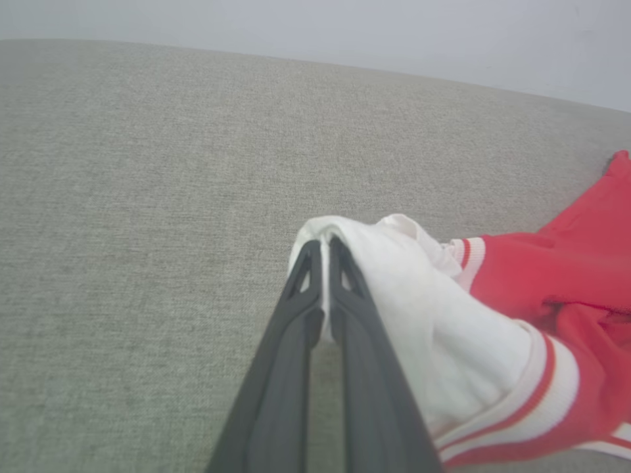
[request] At what distance from the camera does the surface at column 27, row 370 appear?
[reply] 131 mm
[request] For this image, determine the depth of the surface at column 163, row 450.
[reply] 122 mm
[request] Give me the direct distance from the surface at column 142, row 202 to the surface at column 163, row 450.
[reply] 127 mm
[request] From the viewpoint of this shot, is the surface at column 142, row 202 under 100 mm away?
[reply] no
[request] The surface at column 468, row 61 — depth?
[reply] 552 mm
[request] depth of the surface at column 379, row 30
[reply] 512 mm
[request] Camera-to-surface at column 191, row 31 range?
[reply] 508 mm
